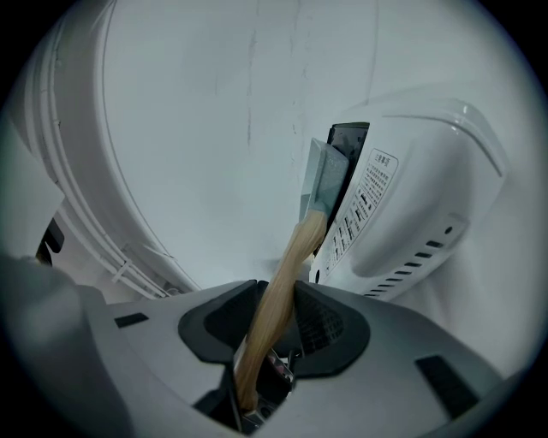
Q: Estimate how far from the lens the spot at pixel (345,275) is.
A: It's 0.107m away.
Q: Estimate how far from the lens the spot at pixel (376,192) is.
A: It's 0.078m away.
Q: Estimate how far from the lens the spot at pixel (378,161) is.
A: It's 0.078m away.
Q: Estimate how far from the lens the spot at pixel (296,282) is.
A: It's 0.105m away.
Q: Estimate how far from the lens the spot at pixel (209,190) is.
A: It's 0.517m away.
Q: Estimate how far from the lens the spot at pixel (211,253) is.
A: It's 0.894m away.
